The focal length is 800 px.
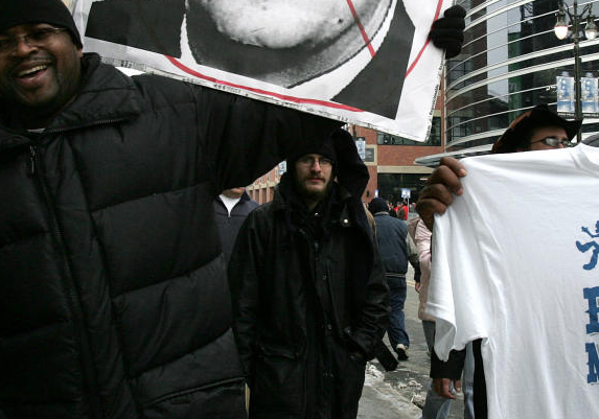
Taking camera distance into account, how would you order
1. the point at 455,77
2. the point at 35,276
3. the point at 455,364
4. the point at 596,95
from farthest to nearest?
the point at 455,77, the point at 596,95, the point at 455,364, the point at 35,276

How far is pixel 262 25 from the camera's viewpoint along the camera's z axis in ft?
7.36

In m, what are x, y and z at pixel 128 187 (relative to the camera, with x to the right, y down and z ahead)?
(-0.40, -0.06, 2.00)

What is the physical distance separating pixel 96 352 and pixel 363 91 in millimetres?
963

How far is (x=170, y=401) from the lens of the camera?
76.8 inches

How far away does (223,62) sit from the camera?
7.27ft

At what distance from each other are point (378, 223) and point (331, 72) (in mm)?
5781

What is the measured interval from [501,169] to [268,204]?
173 cm

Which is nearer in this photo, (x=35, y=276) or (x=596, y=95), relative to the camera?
(x=35, y=276)

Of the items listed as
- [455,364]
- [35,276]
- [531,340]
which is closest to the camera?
[35,276]

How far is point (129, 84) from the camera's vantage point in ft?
6.82

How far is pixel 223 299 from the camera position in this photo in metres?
2.13

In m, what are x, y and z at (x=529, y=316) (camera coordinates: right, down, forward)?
(0.67, 0.31, 2.28)

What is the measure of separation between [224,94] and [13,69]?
1.68 ft

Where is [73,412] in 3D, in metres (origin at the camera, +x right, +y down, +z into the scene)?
(-0.50, 0.45, 1.93)

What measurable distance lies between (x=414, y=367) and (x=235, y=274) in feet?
18.0

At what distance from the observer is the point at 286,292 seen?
3.55m

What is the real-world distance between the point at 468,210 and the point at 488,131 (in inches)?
1996

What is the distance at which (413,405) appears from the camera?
23.0 ft

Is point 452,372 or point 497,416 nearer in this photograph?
point 497,416

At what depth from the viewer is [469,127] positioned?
5478 cm

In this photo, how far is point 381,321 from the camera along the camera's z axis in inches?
145

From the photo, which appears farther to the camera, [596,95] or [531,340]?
[596,95]
